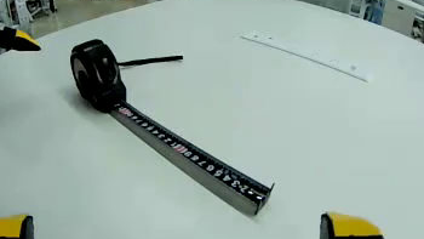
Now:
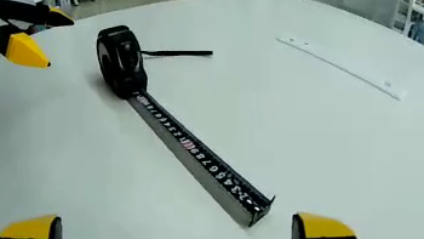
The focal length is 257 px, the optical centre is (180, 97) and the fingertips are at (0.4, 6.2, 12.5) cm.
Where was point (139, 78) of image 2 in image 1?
[118, 90]
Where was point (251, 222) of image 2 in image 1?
[256, 211]
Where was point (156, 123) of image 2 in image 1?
[144, 132]
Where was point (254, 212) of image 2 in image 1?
[258, 201]
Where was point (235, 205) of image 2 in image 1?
[238, 198]
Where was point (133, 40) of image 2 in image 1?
[109, 53]
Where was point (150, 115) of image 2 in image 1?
[136, 125]
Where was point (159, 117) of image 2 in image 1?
[145, 126]
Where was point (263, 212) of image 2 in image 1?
[265, 200]
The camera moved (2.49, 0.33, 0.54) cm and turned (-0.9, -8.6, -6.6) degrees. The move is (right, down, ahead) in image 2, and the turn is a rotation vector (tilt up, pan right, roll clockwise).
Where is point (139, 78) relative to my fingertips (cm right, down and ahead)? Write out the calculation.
Same point in image 1: (118, 90)
Lens distortion: small
Without the rotation = (118, 90) rotated by (0.9, 8.6, 6.6) degrees = (159, 81)
Parallax in x = 159 − 139 = 20 px
Pixels from centre = 159 − 180 = -21 px
Depth = (focal length × move right − pixels from centre × move ahead) ÷ parallax = (257 × 2.49 − (-21) × 0.54) ÷ 20 = (639.93 − (-11.34)) ÷ 20 = 651.27 ÷ 20 = 32.6 cm
Right of the camera = (x − centre x) × depth ÷ focal length = (139 − 180) × 32.6 ÷ 257 = -5.2 cm
Down from the camera = (y − centre y) × depth ÷ focal length = (78 − 97) × 32.6 ÷ 257 = -2.4 cm
Offset = (right, down, depth) − fingertips = (-5.2, -2.4, 32.6) − (0.4, 6.2, 12.5) = (-5.6, -8.6, 20.1) cm
Between the fingers? no
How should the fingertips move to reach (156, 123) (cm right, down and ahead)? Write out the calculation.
Same point in image 1: (144, 132)
Lens distortion: small
Without the rotation = (144, 132) rotated by (0.9, 8.6, 6.6) degrees = (179, 125)
Parallax in x = 179 − 156 = 23 px
Pixels from centre = 179 − 180 = -1 px
Depth = (focal length × move right − pixels from centre × move ahead) ÷ parallax = (257 × 2.49 − (-1) × 0.54) ÷ 23 = (639.93 − (-0.54)) ÷ 23 = 640.47 ÷ 23 = 27.8 cm
Right of the camera = (x − centre x) × depth ÷ focal length = (156 − 180) × 27.8 ÷ 257 = -2.6 cm
Down from the camera = (y − centre y) × depth ÷ focal length = (123 − 97) × 27.8 ÷ 257 = 2.8 cm
Offset = (right, down, depth) − fingertips = (-2.6, 2.8, 27.8) − (0.4, 6.2, 12.5) = (-3.0, -3.4, 15.3) cm
Between the fingers? no
